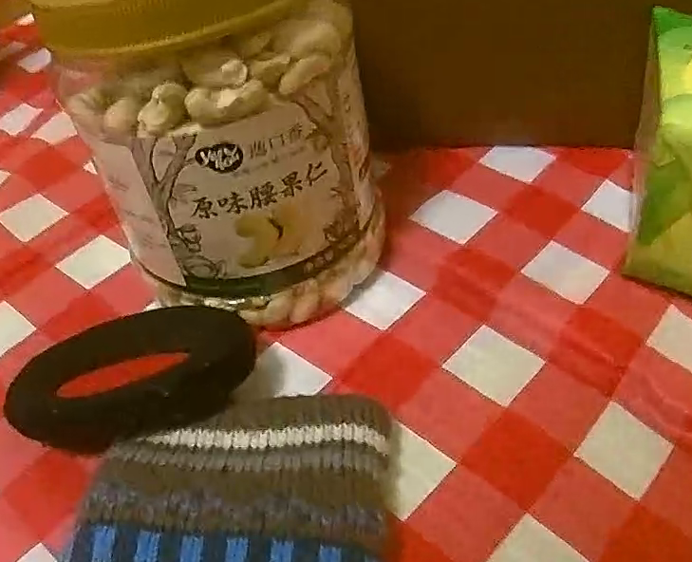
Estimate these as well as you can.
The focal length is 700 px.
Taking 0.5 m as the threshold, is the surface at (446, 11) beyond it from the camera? no
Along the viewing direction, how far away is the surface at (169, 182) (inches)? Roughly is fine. 8 in
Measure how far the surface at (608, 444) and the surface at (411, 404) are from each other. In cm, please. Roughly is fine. 7 cm
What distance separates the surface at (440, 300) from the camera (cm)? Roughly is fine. 27 cm
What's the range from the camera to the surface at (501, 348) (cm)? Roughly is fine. 25 cm
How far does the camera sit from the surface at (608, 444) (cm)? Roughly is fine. 22 cm
